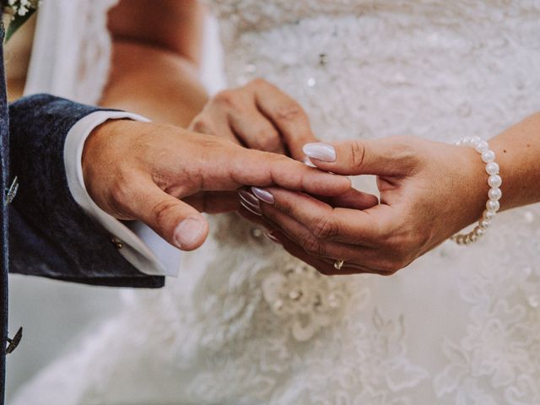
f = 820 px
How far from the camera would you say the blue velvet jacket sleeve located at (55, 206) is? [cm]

55.6 cm

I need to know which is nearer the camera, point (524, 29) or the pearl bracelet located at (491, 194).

The pearl bracelet located at (491, 194)

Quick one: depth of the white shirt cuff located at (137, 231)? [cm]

56.8 cm

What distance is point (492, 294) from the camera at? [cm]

59.8 cm

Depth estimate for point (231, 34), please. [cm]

67.9 cm

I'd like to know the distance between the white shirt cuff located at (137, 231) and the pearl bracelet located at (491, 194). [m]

0.240 m

